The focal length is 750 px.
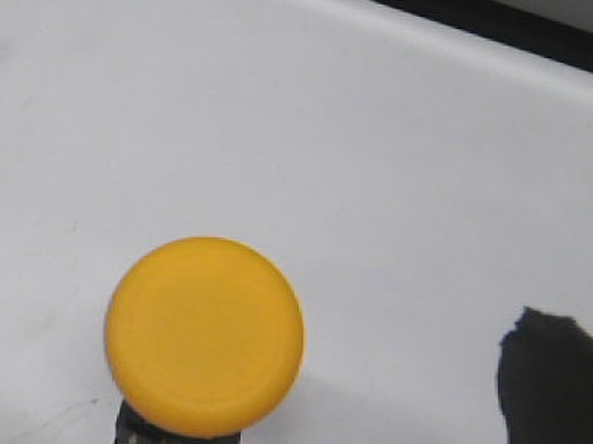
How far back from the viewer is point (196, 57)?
25.9cm

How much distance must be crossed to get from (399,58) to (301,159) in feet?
0.191

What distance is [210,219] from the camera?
23.4 cm

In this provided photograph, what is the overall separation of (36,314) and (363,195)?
109mm

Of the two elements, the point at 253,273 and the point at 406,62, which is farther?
the point at 406,62

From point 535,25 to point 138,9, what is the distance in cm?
14.8

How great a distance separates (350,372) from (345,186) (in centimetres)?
6.1

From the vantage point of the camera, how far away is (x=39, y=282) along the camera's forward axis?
0.707 feet

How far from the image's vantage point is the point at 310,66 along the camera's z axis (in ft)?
0.872

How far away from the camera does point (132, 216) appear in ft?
0.753

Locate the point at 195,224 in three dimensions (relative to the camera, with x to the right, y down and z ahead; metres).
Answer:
(-0.032, 0.001, 0.232)

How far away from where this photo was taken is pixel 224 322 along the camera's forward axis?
0.144 meters

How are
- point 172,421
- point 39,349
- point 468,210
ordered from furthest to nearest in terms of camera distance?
1. point 468,210
2. point 39,349
3. point 172,421

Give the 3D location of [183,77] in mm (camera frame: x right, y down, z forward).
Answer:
(-39, -50, 254)

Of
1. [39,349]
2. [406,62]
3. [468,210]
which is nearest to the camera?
[39,349]

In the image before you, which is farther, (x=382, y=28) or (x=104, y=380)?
(x=382, y=28)

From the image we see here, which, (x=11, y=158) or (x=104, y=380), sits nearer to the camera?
(x=104, y=380)

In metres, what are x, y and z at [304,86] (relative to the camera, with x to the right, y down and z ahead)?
(0.003, -0.047, 0.262)

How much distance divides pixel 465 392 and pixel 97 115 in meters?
0.143

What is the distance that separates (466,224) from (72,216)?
0.413 ft

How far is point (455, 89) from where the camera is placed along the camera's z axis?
272 millimetres

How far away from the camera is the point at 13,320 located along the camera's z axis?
21.0 centimetres

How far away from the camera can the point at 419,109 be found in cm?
26.6
